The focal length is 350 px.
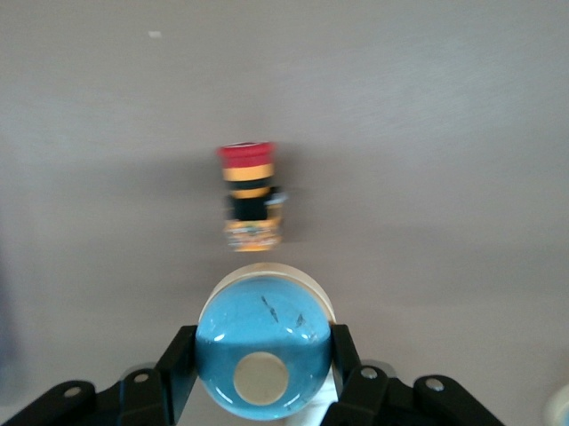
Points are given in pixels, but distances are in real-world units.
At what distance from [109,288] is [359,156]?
0.796 feet

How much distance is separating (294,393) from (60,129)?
0.894 ft

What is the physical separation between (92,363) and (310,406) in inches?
8.28

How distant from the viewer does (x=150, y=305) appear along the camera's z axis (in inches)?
11.94

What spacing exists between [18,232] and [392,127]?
32.7 centimetres

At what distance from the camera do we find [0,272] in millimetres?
313

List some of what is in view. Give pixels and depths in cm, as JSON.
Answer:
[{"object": "blue bell", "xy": [264, 342], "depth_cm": 12.4}]

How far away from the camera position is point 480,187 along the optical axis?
24.9cm

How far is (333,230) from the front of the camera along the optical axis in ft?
0.88

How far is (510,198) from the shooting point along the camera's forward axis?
248 mm

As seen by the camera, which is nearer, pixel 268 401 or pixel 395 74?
pixel 268 401

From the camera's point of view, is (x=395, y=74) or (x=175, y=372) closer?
(x=175, y=372)

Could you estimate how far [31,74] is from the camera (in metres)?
0.27

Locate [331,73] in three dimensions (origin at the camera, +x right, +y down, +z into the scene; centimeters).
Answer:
(3.1, -10.0, 24.2)

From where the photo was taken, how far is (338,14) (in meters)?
0.23

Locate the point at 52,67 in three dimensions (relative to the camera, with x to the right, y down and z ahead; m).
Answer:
(-0.181, -0.114, 0.263)

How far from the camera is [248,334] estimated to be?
12.6cm

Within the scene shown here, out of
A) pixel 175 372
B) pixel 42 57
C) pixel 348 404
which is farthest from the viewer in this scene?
pixel 42 57
